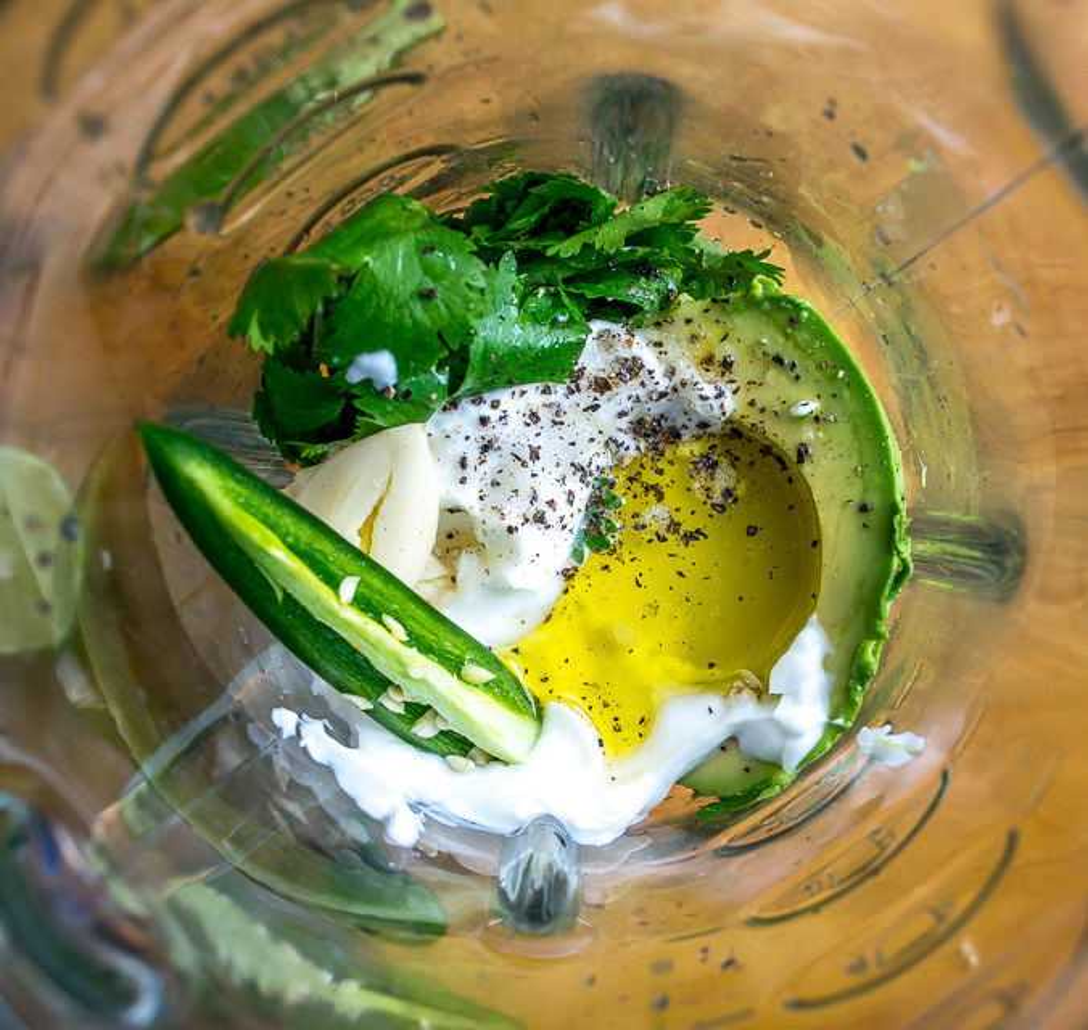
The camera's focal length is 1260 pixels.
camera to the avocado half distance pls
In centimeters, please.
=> Close to 19.4 centimeters.
